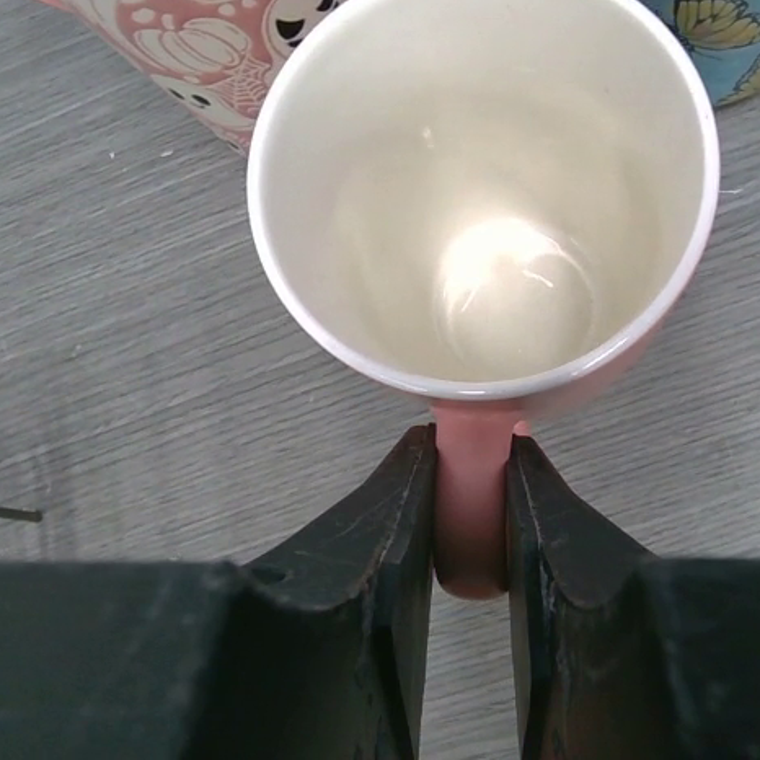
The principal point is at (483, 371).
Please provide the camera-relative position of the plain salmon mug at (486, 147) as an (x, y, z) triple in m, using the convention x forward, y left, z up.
[0.156, -0.001, 0.050]
